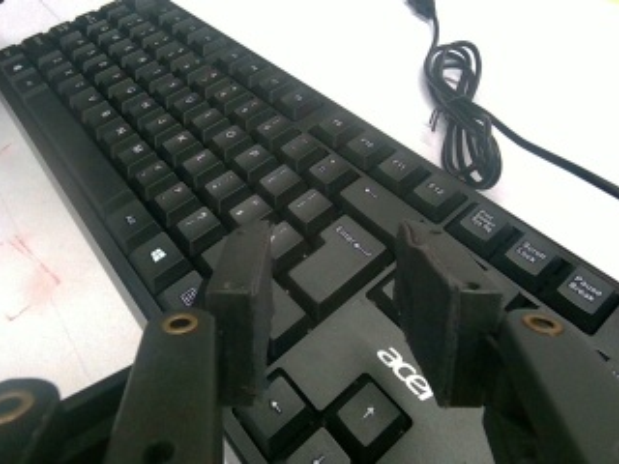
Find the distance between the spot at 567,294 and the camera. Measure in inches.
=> Roughly 5.3 inches from the viewpoint.
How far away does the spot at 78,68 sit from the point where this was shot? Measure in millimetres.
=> That's 251 millimetres.
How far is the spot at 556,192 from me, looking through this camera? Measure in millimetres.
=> About 193 millimetres.
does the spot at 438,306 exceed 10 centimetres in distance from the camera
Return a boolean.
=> false
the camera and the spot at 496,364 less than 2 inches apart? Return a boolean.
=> false
